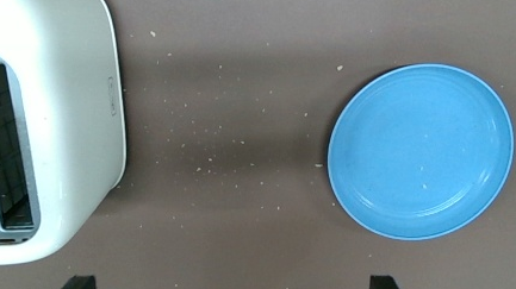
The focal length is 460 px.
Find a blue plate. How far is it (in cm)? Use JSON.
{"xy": [422, 152], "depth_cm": 50.6}
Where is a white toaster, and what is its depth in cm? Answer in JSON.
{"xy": [57, 118], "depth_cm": 33.4}
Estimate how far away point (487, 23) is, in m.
0.478
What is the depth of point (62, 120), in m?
0.340
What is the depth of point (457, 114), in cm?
49.4
